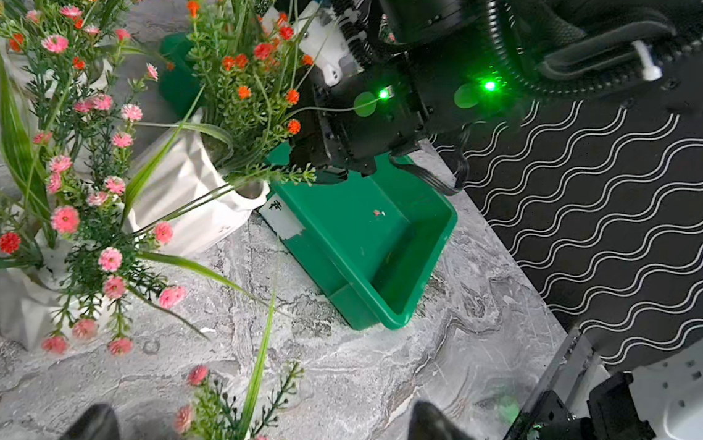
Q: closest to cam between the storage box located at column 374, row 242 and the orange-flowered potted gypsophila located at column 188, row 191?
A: orange-flowered potted gypsophila
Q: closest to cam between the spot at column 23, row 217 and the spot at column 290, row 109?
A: spot at column 23, row 217
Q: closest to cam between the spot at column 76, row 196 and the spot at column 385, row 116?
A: spot at column 76, row 196
